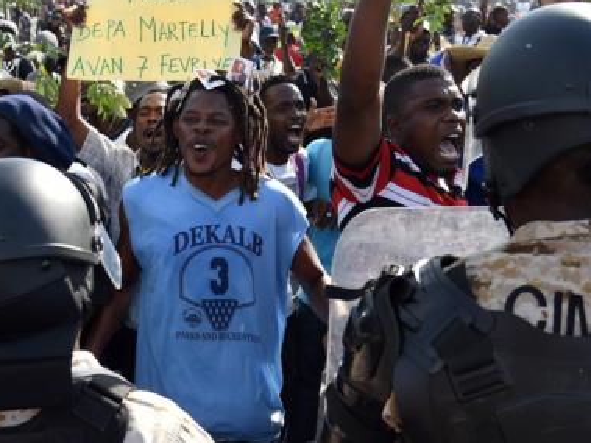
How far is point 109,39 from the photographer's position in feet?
15.4

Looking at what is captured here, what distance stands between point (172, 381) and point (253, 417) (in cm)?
27

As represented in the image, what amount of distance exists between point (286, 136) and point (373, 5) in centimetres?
237

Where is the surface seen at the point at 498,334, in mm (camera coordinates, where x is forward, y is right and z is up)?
(1647, 322, -182)

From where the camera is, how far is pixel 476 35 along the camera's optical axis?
566 inches

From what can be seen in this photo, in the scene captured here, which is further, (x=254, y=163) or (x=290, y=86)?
(x=290, y=86)

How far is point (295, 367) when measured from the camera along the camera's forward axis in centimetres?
476

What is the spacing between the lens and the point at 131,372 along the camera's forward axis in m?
4.07

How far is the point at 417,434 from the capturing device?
170 cm

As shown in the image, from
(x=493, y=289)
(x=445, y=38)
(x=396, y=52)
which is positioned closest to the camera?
(x=493, y=289)

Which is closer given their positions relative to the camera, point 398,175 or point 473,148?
point 398,175

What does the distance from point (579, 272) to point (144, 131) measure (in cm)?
358

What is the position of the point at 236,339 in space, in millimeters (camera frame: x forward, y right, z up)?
(3065, -181, -359)

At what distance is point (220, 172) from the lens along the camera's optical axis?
3246 mm

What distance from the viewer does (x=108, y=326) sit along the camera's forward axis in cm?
341

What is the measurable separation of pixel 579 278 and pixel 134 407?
31.9 inches

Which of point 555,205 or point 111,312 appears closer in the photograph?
point 555,205

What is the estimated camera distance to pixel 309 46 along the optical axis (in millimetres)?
8811

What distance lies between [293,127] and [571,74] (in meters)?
3.48

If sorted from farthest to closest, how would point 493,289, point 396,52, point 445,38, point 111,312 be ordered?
1. point 445,38
2. point 396,52
3. point 111,312
4. point 493,289

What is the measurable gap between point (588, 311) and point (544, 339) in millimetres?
92

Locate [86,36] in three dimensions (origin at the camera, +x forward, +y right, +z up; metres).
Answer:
(4.80, -1.00, 0.88)

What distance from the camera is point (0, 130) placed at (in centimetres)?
367
